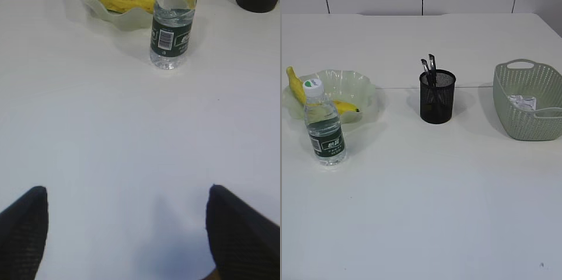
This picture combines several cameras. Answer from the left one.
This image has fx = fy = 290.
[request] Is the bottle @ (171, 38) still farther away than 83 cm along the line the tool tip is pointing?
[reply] nope
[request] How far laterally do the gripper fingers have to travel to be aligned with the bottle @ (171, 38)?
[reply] right by 6.8 cm
